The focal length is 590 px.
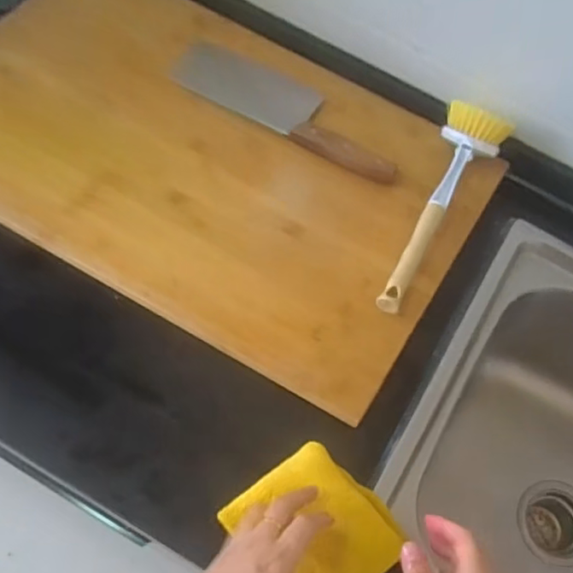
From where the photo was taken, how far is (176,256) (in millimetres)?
620

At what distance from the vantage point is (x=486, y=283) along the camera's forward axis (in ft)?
2.12

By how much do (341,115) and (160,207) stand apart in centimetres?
25.4

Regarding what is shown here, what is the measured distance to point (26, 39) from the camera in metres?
0.76

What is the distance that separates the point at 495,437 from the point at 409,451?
0.923 ft

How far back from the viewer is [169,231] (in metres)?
0.64

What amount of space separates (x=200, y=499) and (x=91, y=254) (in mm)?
267

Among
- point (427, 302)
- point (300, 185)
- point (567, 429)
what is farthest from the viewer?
point (567, 429)

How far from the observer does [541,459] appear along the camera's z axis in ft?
2.56

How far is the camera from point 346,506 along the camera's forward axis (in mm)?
469

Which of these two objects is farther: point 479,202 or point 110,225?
point 479,202

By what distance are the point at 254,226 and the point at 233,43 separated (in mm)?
268

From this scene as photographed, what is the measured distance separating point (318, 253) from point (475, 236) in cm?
19.3

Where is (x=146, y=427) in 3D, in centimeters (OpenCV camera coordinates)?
(-13.0, 13.2, 53.5)

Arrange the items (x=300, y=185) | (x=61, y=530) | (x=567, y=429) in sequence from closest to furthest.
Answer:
(x=300, y=185) < (x=567, y=429) < (x=61, y=530)

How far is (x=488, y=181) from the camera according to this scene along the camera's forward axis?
28.64 inches

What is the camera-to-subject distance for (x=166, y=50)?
770 mm

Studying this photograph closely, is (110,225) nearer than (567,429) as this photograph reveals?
Yes

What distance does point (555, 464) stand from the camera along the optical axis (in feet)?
2.57

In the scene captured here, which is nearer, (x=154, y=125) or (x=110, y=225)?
(x=110, y=225)

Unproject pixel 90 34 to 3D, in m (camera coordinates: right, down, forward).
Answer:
(-0.231, -0.287, 0.772)

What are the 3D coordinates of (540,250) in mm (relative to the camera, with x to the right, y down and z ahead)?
(290, -37, 689)

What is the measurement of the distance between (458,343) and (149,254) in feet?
1.07
